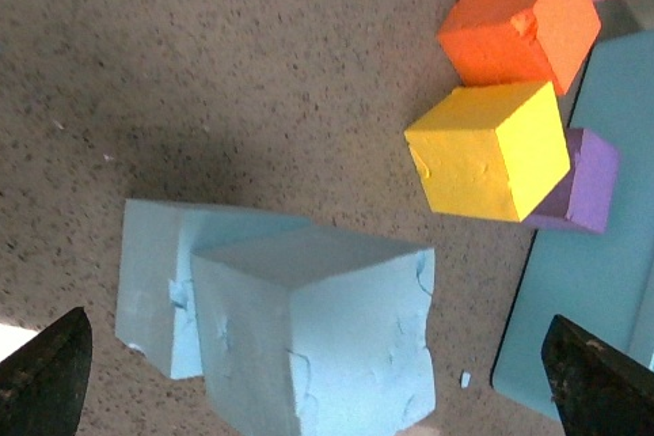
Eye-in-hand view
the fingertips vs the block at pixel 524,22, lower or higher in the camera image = lower
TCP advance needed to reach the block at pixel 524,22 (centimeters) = 23.7
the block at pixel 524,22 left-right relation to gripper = right
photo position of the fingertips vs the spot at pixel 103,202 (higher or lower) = lower
